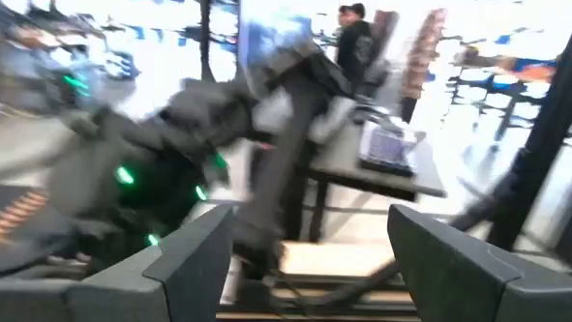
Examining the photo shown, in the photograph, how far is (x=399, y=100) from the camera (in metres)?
4.758

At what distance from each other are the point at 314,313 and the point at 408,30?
15.388 feet

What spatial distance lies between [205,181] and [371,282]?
32.1 cm

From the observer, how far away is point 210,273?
81 mm

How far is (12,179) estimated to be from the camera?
2301 millimetres

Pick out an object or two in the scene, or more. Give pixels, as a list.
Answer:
- person (356,39)

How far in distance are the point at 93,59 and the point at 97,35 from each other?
0.345 m

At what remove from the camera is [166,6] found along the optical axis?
15.306ft

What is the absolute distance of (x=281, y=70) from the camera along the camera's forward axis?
0.378 metres

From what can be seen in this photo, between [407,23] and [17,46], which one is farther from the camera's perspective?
[407,23]

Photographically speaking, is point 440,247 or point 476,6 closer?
point 440,247

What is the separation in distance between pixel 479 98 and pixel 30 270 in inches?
205.55

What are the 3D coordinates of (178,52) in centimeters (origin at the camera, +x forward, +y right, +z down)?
(496.1, -171.0, -172.0)

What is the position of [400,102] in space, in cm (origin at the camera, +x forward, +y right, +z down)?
(476.9, 172.0, -88.9)

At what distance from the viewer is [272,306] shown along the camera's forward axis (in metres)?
0.476

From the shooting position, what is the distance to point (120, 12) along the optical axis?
14.773 ft

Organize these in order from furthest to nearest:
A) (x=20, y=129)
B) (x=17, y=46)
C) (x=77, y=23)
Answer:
(x=77, y=23) > (x=17, y=46) > (x=20, y=129)

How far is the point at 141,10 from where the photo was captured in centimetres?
457.9
